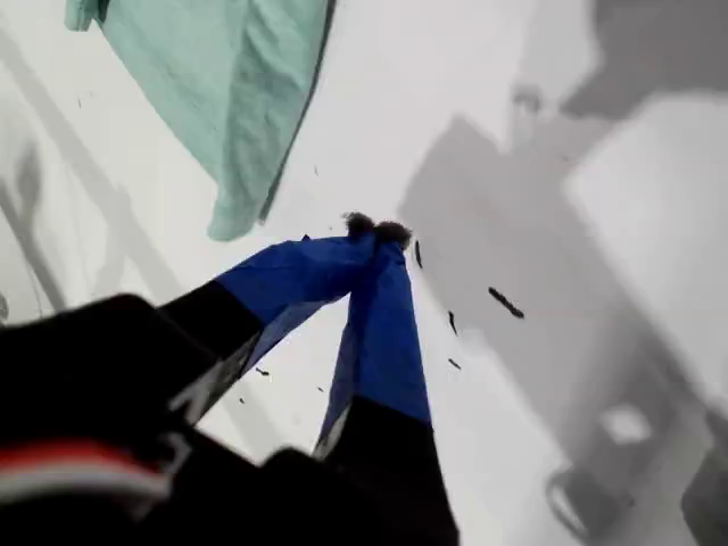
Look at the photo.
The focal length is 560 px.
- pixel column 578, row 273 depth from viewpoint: 7.3 in
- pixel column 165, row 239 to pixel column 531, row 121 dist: 10.0 in
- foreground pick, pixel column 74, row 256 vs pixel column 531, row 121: Pixel column 531, row 121
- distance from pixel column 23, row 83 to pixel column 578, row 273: 18.6 in
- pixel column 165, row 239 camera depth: 14.1 in
